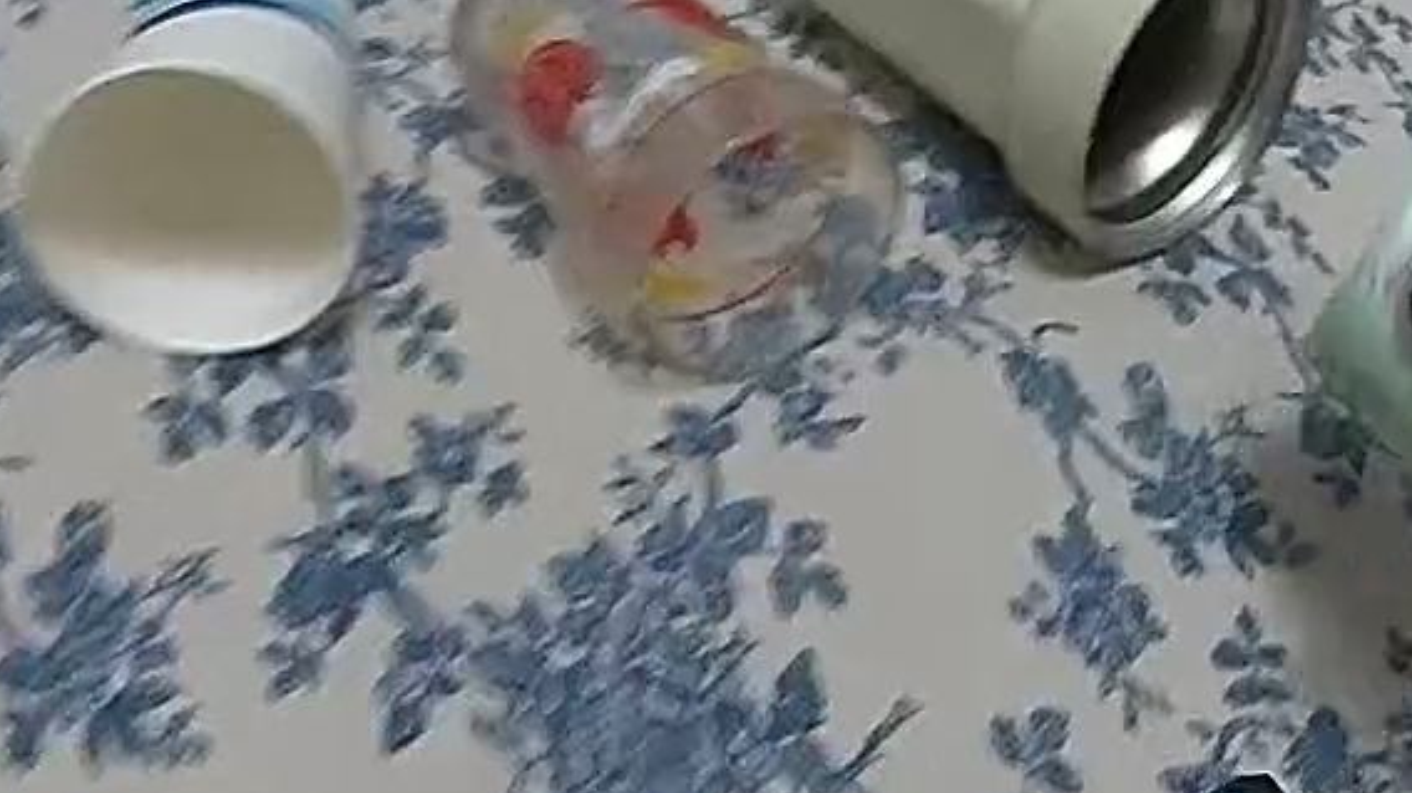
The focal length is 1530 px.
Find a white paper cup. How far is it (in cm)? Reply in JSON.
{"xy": [210, 177], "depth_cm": 30.3}
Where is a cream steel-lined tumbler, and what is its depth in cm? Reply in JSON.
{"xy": [1055, 41], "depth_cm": 32.3}
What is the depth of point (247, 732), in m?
0.261
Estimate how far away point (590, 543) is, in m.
0.296
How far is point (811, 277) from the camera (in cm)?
35.3
